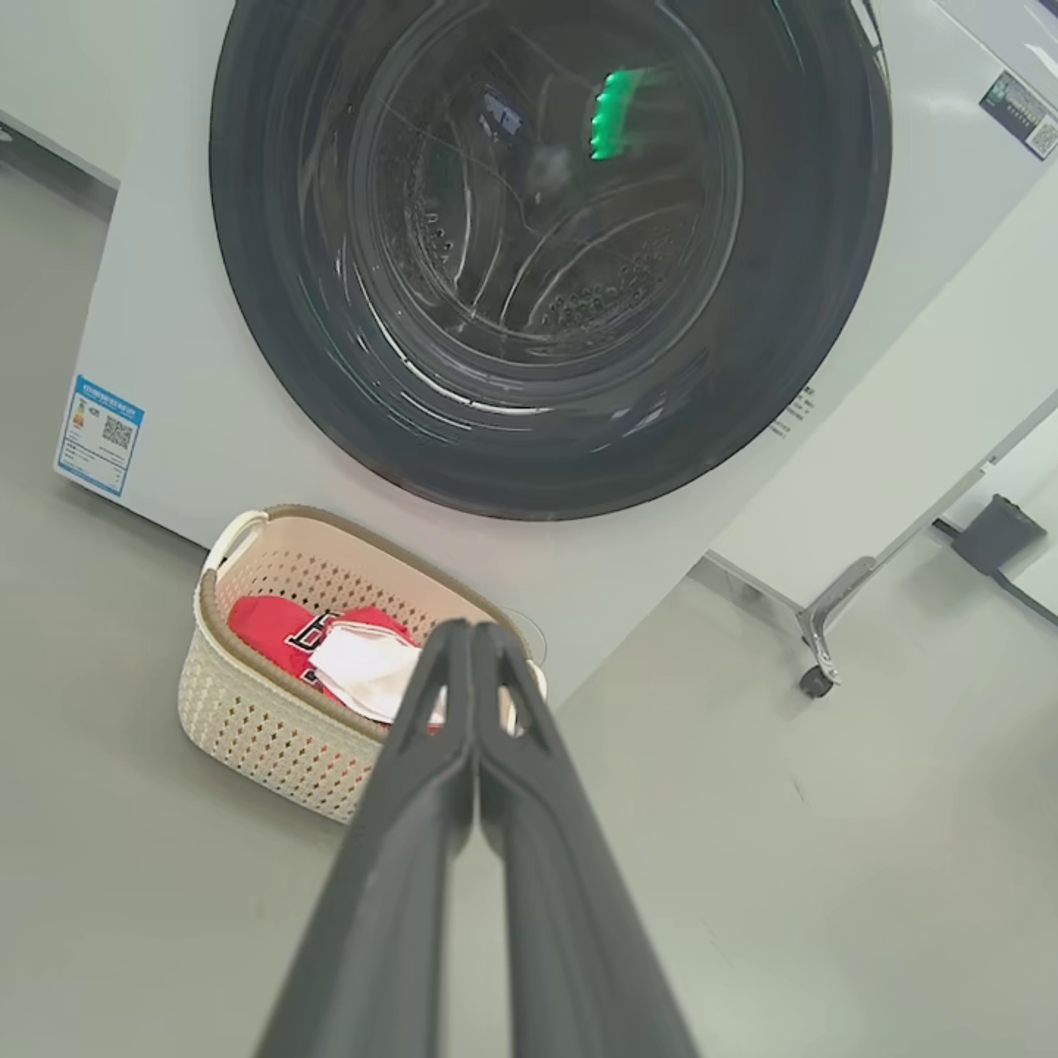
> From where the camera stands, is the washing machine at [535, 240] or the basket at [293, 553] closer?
I'd say the washing machine.
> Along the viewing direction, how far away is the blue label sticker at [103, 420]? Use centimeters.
Estimated at 63.4 centimeters.
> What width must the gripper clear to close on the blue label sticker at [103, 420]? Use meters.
I'd estimate 0.066 meters.
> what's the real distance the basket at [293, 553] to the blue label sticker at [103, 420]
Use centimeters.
I'd say 20.5 centimeters.
